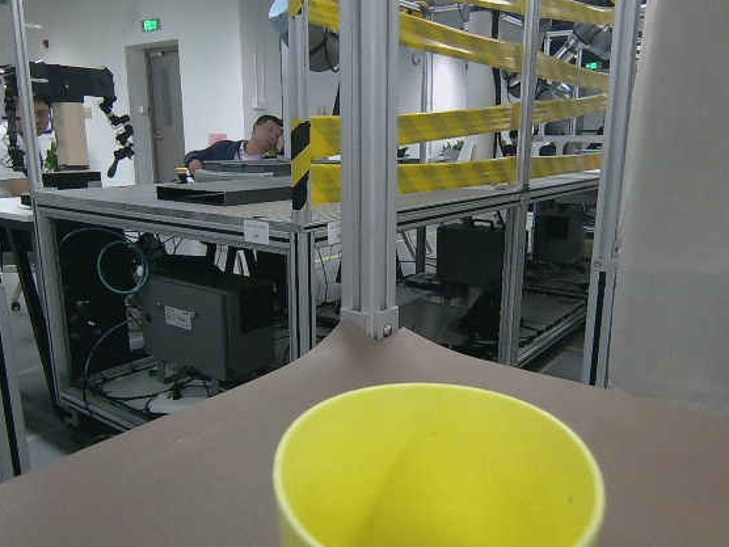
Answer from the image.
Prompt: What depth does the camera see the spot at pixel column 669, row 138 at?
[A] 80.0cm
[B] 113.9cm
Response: [A]

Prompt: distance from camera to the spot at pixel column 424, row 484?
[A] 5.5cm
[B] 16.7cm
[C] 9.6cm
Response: [B]

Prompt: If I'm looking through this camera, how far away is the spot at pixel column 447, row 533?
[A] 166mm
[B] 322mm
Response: [A]

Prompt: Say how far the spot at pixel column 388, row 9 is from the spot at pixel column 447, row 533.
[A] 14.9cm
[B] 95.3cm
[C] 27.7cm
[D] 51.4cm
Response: [D]

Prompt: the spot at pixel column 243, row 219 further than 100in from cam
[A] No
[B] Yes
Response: [A]

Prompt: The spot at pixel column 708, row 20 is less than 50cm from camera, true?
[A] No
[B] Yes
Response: [A]

